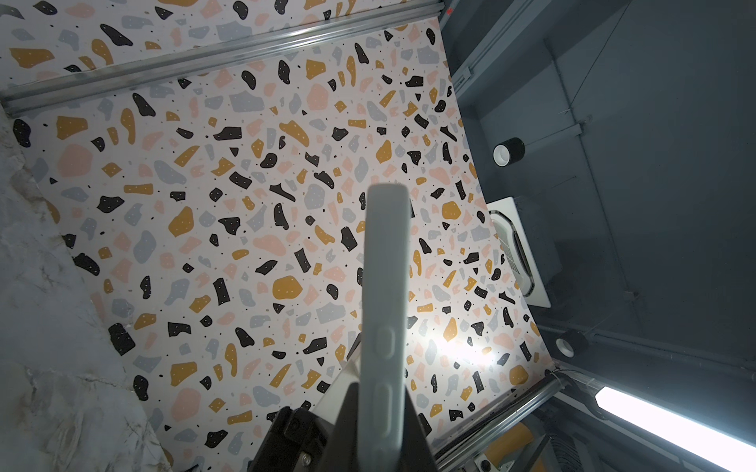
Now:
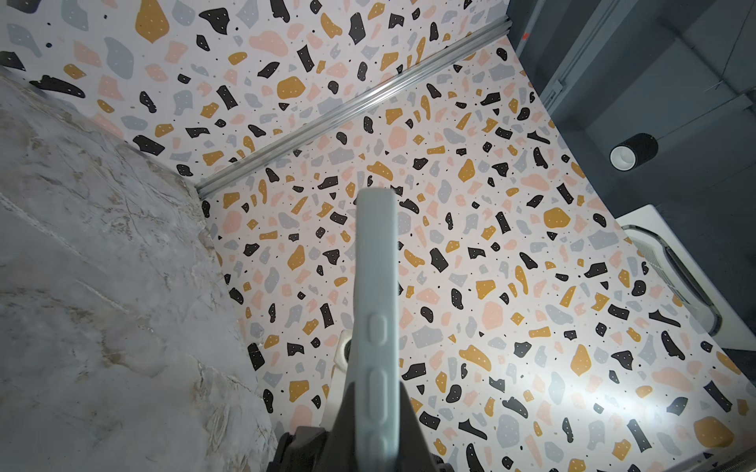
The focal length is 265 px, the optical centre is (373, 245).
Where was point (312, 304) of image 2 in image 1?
[203, 278]
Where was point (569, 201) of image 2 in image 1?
[463, 197]
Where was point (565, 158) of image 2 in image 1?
[465, 158]
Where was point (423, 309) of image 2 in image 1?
[329, 287]
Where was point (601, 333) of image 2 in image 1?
[467, 308]
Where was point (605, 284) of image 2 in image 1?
[475, 270]
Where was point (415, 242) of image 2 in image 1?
[327, 219]
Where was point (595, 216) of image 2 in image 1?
[478, 213]
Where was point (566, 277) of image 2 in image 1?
[450, 263]
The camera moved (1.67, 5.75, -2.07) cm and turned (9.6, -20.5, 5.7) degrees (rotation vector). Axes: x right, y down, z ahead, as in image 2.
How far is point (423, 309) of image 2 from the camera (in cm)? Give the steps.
Same point in image 1: (329, 287)
Lens distortion: small
With the camera's turn undone = (329, 287) rotated by (-9.6, 20.5, -5.7) degrees = (432, 335)
Disparity in y = 335 - 309 = 26 px
Pixels from centre = 335 - 245 = 90 px
Depth = (focal length × move down - pixels from centre × move ahead) / disparity = (265 × 5.75 - 90 × (-2.07)) / 26 = (1523.75 - (-186.3)) / 26 = 1710.05 / 26 = 65.8 cm
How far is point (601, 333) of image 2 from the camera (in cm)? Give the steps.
Same point in image 1: (467, 308)
Lens distortion: small
With the camera's turn undone = (467, 308) rotated by (-9.6, 20.5, -5.7) degrees = (618, 361)
Disparity in y = 361 - 333 = 28 px
Pixels from centre = 361 - 245 = 116 px
Depth = (focal length × move down - pixels from centre × move ahead) / disparity = (265 × 5.75 - 116 × (-2.07)) / 28 = (1523.75 - (-240.12)) / 28 = 1763.87 / 28 = 63.0 cm
